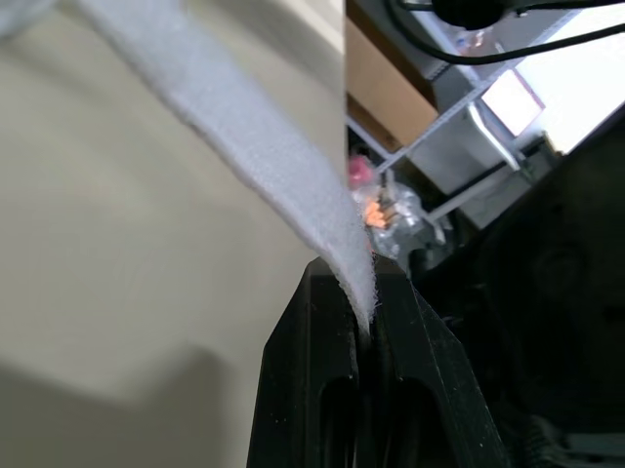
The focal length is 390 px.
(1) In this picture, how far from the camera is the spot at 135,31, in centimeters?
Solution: 7.1 centimeters from the camera.
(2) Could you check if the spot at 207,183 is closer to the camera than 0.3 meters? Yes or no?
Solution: Yes
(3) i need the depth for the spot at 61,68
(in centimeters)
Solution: 12.3 centimeters or so.
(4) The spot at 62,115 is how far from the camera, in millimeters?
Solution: It's 116 millimeters away.
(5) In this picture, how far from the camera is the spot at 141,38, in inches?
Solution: About 2.8 inches.
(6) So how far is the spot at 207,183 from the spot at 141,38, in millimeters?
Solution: Looks like 74 millimeters.
